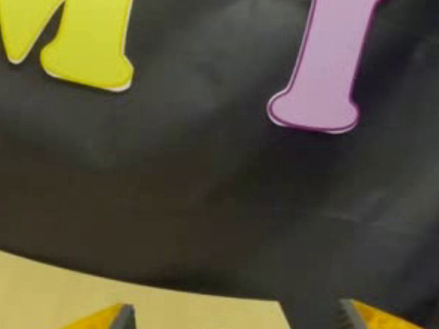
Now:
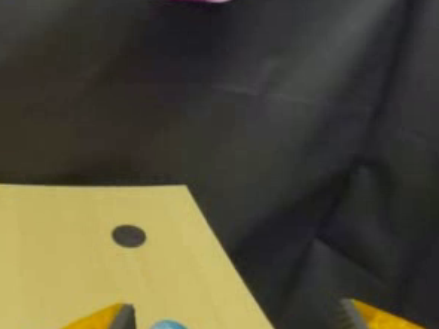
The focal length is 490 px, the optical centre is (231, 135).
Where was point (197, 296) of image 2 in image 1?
out of view
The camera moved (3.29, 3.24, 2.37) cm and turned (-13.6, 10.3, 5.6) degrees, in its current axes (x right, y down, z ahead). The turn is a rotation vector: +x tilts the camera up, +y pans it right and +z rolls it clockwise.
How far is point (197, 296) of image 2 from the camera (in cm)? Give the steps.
In image 1: out of view, so can't triangulate
Depth ≈ 65.5 cm
